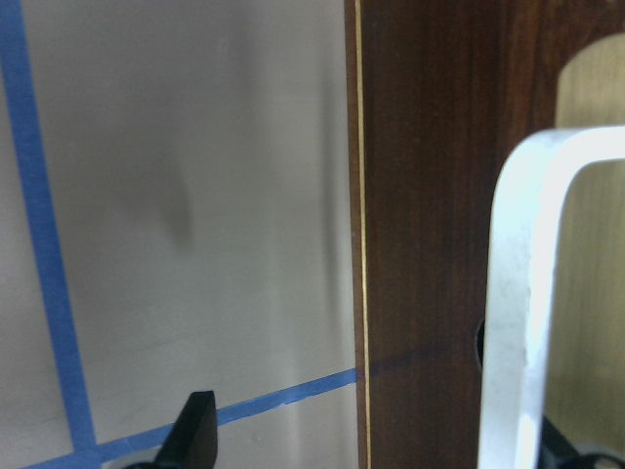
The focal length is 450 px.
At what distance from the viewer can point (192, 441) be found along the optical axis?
11.9 centimetres

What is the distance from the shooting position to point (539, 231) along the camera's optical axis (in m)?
0.109

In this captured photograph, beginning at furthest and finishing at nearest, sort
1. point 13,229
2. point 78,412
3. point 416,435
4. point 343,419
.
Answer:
point 343,419
point 416,435
point 78,412
point 13,229

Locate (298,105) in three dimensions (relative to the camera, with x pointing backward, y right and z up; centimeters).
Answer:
(-23.2, -0.9, 6.7)

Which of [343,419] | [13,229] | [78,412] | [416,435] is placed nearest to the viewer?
[13,229]

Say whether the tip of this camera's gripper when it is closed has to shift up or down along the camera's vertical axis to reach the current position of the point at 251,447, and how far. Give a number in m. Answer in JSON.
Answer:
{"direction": "down", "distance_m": 0.061}

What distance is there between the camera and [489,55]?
6.16 inches

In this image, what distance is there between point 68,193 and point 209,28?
96 mm

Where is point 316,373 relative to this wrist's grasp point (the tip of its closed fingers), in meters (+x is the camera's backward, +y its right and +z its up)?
(-0.106, -0.011, -0.023)

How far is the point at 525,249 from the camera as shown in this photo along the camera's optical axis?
11.2cm

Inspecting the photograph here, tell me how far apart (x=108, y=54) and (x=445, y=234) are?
6.30 inches

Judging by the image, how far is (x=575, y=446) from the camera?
0.139 metres

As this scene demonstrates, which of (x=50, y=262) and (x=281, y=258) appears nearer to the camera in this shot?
(x=50, y=262)

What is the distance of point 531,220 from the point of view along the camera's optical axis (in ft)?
0.359

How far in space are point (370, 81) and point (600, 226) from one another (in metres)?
0.131

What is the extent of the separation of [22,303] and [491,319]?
0.185 metres

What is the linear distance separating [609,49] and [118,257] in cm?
19.7

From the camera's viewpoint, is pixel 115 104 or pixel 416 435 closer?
pixel 115 104

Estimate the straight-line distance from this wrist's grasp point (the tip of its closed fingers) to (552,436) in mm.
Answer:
67

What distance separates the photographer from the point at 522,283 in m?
0.113

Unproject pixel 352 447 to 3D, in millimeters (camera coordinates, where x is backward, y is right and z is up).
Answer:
(-289, 24, -135)

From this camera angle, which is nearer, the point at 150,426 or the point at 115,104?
the point at 115,104

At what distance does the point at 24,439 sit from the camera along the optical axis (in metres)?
0.201

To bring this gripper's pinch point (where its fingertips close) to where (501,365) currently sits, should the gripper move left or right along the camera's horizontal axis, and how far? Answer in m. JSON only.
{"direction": "right", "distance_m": 0.038}

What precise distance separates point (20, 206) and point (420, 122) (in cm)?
16.9

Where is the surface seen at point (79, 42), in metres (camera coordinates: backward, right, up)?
(-0.184, -0.096, 0.079)

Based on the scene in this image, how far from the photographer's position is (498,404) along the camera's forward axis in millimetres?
124
